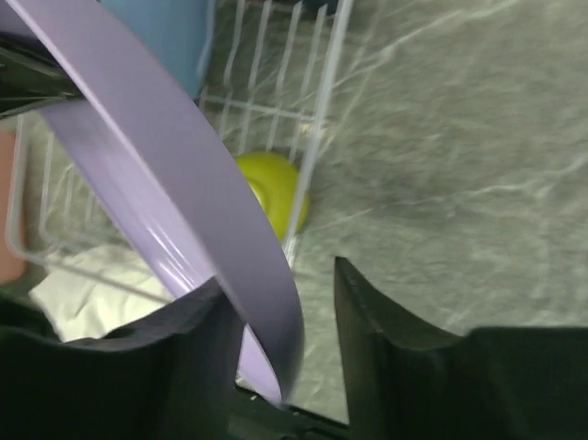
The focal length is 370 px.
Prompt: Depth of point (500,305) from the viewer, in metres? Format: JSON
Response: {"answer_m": 0.389}

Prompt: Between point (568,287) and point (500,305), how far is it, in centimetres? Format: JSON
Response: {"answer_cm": 6.7}

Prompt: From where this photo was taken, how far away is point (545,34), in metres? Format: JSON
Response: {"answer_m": 0.351}

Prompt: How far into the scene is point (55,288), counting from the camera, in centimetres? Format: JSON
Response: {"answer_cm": 51.9}

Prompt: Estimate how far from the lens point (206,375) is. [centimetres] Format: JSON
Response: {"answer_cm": 8.4}

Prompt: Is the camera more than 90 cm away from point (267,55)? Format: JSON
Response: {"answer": false}

